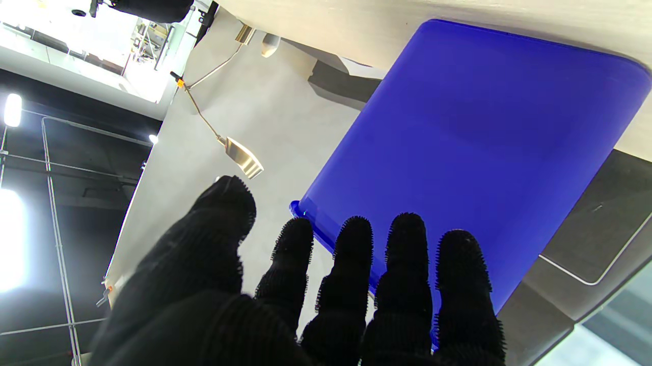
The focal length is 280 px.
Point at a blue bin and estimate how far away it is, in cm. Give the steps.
Location: (483, 135)
Endpoints: (378, 87), (563, 218)
Span in the image = √((563 − 378)² + (218 − 87)²) = 227 px
Actual span ≈ 19.6 cm
Distance = focal length × actual span / span in the image = 280 × 19.6 / 227 = 24.2 cm
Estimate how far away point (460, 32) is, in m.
0.252
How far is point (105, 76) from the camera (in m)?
4.747
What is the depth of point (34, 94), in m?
4.397
